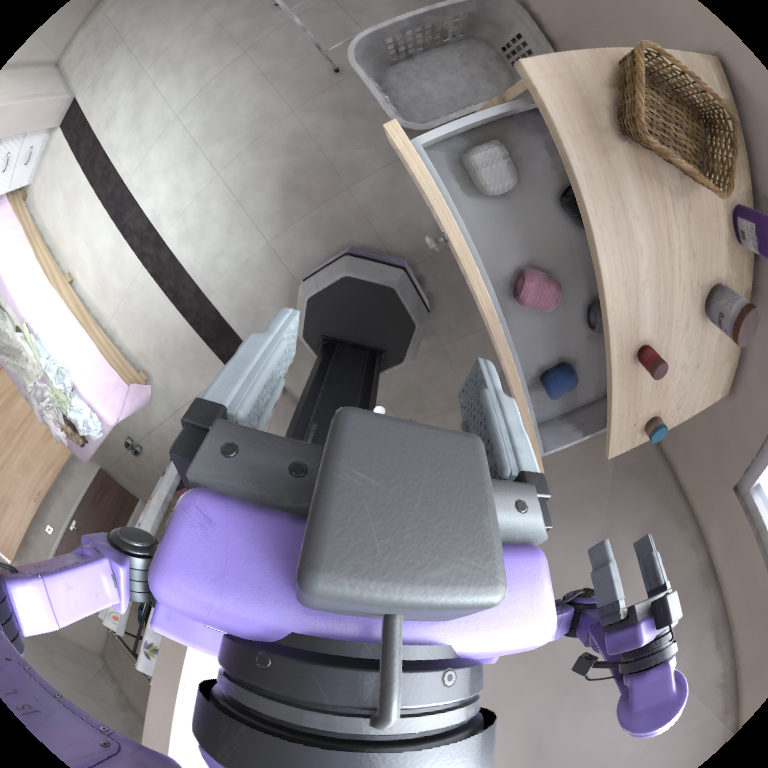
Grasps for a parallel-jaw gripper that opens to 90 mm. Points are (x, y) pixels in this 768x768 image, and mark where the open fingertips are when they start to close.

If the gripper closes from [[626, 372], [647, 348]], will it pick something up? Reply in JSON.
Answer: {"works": false, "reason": "misses"}

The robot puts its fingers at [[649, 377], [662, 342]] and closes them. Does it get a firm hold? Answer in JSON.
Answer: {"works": true}

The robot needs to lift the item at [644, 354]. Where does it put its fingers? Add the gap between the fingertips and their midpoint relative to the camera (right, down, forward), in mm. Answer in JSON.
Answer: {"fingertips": [[641, 372], [661, 349]], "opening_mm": 56, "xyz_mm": [455, -39, 364]}

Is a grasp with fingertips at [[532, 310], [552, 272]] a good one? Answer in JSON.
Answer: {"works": false, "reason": "blocked"}

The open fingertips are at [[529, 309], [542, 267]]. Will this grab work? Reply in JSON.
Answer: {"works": true}

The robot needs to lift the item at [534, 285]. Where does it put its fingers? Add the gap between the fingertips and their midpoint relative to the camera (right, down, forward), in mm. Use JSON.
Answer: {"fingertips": [[526, 309], [545, 267]], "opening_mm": 88, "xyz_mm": [273, -171, 470]}

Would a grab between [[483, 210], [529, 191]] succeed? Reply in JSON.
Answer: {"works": false, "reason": "misses"}

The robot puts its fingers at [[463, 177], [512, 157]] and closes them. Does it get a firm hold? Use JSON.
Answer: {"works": true}

